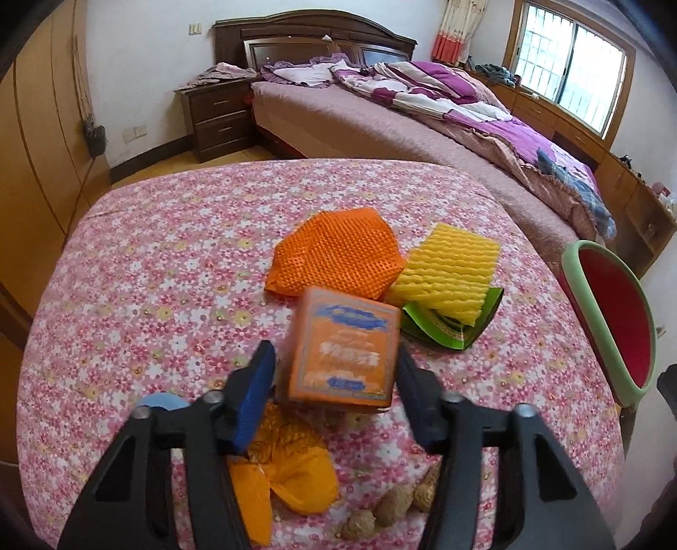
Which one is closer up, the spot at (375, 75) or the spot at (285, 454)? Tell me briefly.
The spot at (285, 454) is nearer.
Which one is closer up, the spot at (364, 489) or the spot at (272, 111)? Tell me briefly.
The spot at (364, 489) is nearer.
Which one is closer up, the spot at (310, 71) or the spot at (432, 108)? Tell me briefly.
The spot at (432, 108) is nearer.
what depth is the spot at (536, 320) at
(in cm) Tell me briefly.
Around 17.7 centimeters.
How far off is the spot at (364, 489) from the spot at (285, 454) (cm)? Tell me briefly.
Looks like 5.0 centimeters.
